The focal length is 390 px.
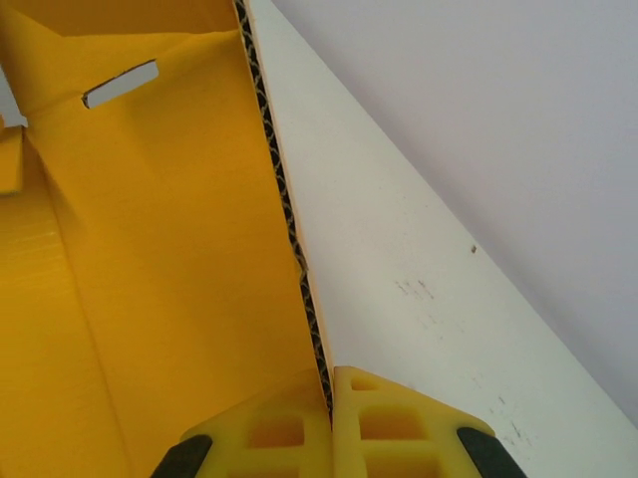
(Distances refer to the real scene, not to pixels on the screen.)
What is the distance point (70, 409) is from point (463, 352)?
12.40 inches

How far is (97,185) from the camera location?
125mm

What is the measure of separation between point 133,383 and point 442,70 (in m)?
0.383

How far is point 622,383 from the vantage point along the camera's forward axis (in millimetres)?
420

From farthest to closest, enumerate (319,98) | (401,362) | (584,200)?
(319,98)
(584,200)
(401,362)

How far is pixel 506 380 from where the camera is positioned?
0.359 metres

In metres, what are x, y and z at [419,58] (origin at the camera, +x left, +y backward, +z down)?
(-0.099, -0.389, -0.181)

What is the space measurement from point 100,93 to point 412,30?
1.115ft

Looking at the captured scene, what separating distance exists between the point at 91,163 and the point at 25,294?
0.045 m

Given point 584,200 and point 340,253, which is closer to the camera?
point 340,253

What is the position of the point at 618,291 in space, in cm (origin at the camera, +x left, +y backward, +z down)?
(-29.2, -37.8, 5.2)

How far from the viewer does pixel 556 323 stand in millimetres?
436

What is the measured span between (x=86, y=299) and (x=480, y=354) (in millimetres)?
337

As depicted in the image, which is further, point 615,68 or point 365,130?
point 365,130

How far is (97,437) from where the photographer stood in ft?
0.334

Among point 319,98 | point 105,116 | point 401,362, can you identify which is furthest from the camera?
point 319,98

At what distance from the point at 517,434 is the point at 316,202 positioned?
0.867 feet

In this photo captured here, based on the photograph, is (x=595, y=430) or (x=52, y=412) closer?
(x=52, y=412)

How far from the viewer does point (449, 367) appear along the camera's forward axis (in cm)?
32.4

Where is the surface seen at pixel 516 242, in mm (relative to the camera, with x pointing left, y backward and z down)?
(-209, -414, 4)

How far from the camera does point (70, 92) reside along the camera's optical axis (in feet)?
0.416

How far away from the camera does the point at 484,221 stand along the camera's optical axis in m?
0.425

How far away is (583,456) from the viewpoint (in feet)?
1.215
